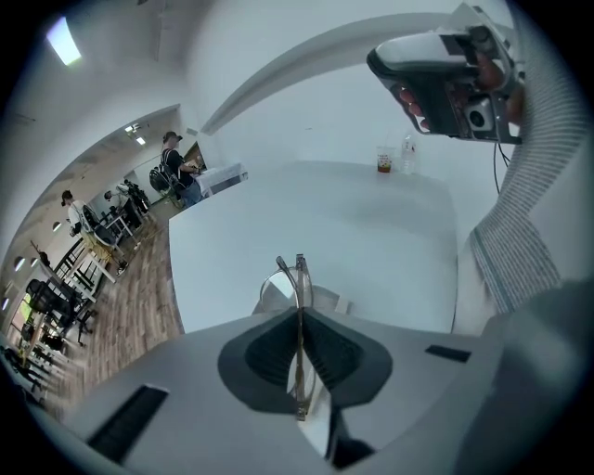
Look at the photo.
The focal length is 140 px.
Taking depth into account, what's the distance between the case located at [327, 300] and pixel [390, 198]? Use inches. 14.8 in
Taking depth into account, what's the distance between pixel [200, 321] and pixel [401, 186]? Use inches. 27.5 in
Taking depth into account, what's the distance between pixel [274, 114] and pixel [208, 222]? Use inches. 42.5 in
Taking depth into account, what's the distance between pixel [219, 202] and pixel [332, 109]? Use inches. 32.7 in
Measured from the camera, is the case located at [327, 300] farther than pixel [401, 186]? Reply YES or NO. NO
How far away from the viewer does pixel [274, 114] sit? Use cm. 92.8 cm
